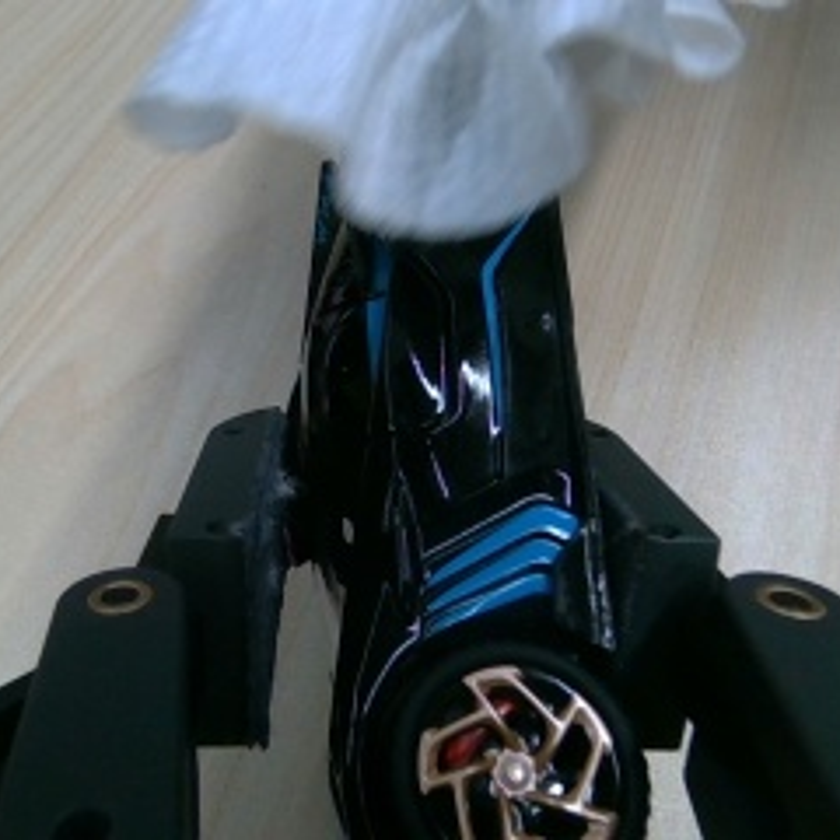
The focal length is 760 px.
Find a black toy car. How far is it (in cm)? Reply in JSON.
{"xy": [446, 519], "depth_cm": 7.4}
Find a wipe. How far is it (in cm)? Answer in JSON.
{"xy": [439, 92], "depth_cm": 6.4}
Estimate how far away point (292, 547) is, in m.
0.089
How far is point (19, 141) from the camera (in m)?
0.201
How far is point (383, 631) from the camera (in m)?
0.073
